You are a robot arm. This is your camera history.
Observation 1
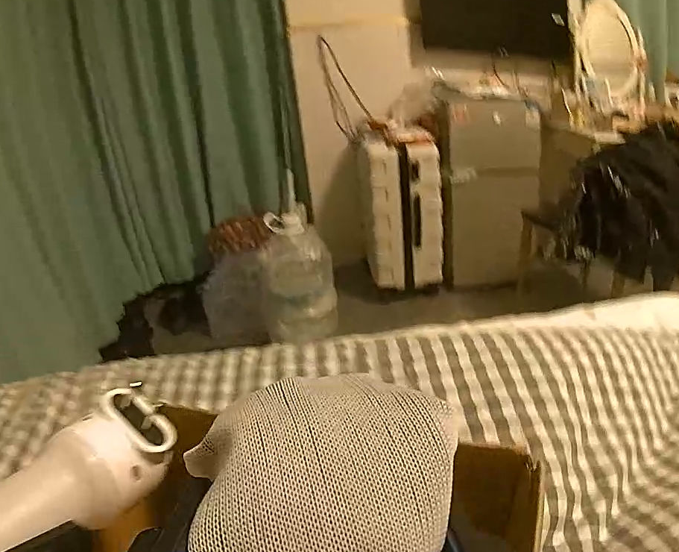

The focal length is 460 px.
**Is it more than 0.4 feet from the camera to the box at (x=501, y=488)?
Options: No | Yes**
Yes

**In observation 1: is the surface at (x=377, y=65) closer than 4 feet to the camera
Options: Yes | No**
No

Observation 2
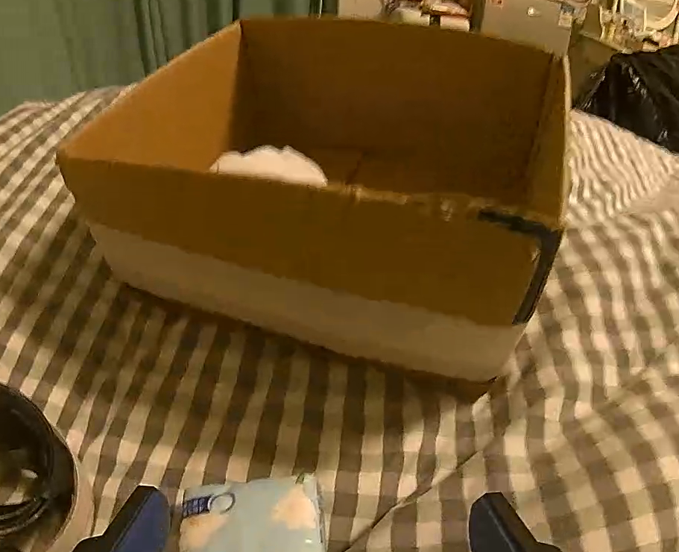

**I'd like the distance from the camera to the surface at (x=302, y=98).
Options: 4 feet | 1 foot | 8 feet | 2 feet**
1 foot

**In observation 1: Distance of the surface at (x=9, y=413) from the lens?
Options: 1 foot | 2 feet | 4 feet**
1 foot

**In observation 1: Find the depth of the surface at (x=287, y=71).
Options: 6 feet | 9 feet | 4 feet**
6 feet

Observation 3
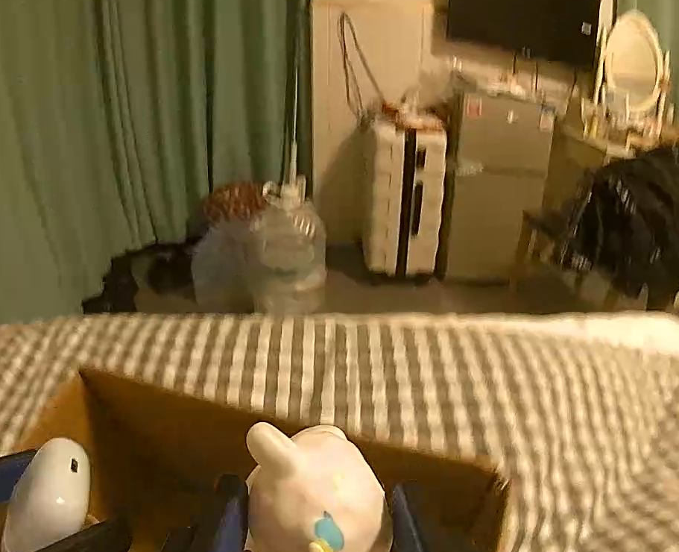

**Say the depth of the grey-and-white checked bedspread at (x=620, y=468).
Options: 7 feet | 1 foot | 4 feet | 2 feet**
1 foot

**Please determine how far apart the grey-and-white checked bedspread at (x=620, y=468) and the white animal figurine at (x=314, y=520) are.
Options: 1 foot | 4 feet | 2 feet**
1 foot

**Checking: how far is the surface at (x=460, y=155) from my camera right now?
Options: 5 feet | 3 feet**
5 feet

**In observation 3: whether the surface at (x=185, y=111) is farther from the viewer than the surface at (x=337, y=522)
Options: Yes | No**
Yes

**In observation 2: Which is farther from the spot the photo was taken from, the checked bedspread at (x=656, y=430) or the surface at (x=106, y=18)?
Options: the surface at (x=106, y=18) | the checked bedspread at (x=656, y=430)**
the surface at (x=106, y=18)

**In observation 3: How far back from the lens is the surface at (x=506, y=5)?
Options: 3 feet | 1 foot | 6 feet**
6 feet

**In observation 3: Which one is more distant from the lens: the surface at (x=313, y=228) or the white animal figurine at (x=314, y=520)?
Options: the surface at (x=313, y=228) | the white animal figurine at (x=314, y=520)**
the surface at (x=313, y=228)

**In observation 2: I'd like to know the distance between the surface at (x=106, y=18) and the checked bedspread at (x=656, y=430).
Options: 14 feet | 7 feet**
7 feet

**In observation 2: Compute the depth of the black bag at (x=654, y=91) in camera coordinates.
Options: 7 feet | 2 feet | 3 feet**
3 feet

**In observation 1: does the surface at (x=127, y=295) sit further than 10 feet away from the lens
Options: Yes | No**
No

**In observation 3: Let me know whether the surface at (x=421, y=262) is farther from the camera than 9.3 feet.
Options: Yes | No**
No

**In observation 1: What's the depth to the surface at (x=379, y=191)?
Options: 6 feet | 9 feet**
6 feet

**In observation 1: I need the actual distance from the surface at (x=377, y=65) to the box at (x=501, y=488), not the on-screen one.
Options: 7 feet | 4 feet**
7 feet

